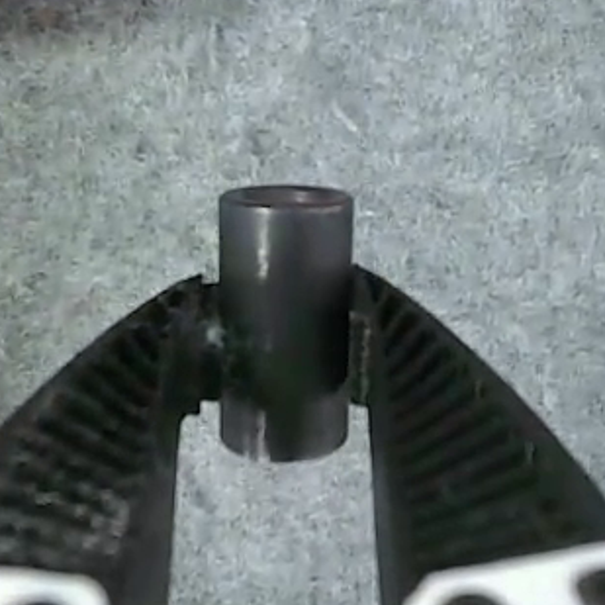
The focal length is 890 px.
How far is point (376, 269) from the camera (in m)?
0.263
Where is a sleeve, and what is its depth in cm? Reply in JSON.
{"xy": [282, 249], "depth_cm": 12.2}
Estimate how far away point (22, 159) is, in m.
0.264
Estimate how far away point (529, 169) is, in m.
0.258
